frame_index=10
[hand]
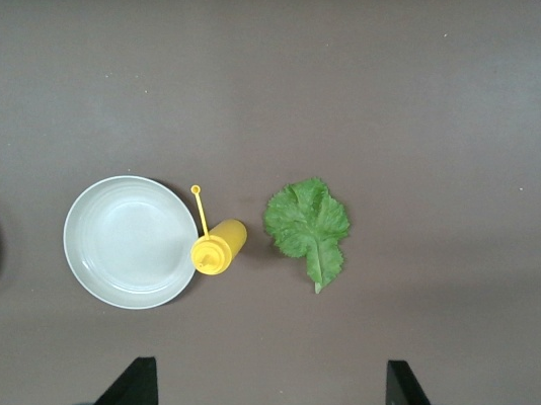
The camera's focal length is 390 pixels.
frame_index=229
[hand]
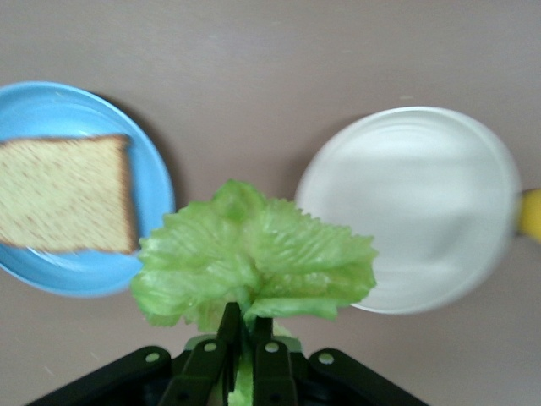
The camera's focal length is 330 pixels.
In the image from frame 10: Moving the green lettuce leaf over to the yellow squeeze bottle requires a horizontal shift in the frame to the left.
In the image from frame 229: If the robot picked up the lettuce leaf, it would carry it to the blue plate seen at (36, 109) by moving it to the left in the frame.
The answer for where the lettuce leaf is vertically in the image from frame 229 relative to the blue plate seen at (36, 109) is down.
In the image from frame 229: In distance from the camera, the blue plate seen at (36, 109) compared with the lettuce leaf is farther.
